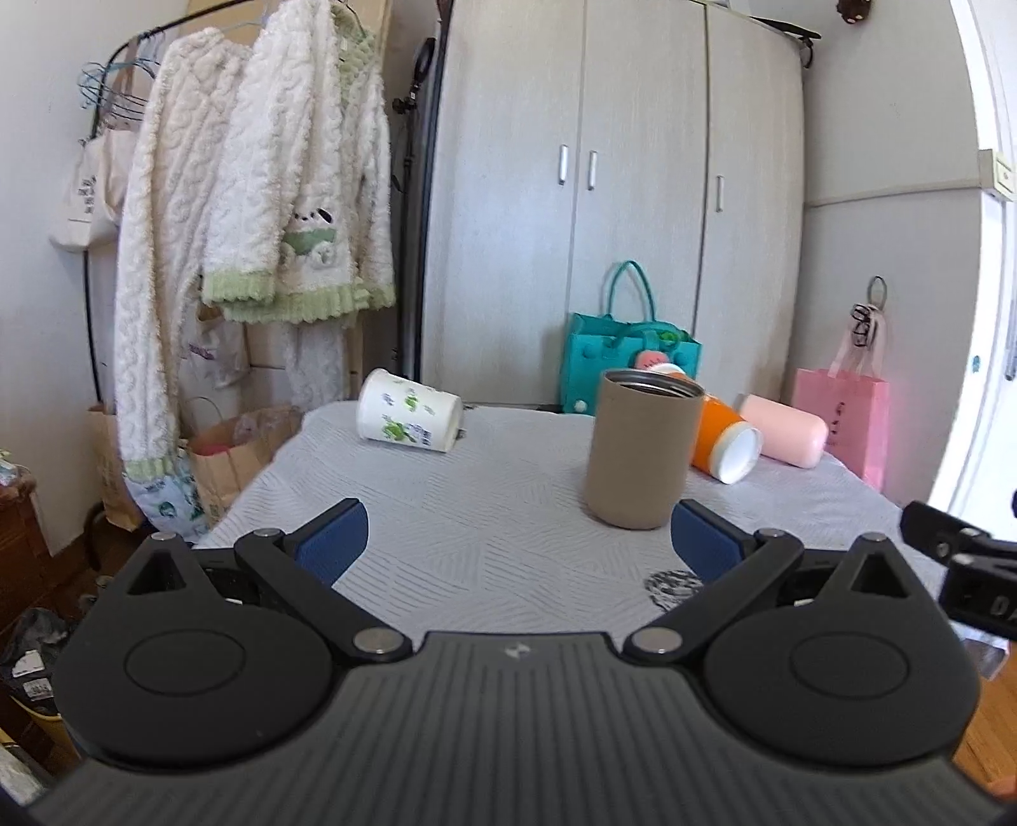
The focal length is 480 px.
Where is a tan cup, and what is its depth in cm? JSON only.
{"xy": [648, 414], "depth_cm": 29.6}
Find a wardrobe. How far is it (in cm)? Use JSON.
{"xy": [602, 133], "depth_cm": 102.7}
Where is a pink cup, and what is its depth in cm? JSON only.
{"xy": [792, 434], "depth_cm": 44.6}
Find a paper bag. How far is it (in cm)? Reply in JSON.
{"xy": [238, 448], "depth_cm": 90.4}
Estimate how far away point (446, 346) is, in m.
1.125
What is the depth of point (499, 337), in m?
1.135
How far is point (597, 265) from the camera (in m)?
1.116
